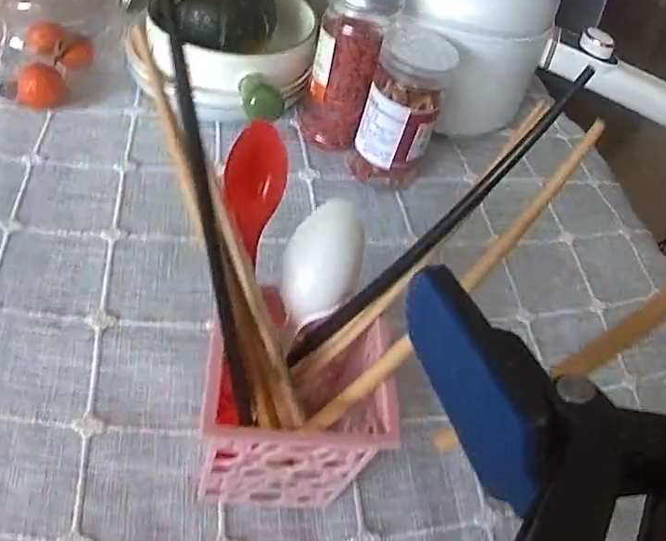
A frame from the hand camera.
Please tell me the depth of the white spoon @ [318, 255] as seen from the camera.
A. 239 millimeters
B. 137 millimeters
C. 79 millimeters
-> A
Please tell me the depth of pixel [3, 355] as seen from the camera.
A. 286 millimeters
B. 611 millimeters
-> A
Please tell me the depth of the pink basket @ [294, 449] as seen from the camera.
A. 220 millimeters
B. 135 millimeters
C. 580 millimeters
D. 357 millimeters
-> A
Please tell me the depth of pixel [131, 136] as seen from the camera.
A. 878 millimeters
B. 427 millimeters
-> B
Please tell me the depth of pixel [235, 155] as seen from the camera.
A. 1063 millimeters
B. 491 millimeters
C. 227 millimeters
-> C
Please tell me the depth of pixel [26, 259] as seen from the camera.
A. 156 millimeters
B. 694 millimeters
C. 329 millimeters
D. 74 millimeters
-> C
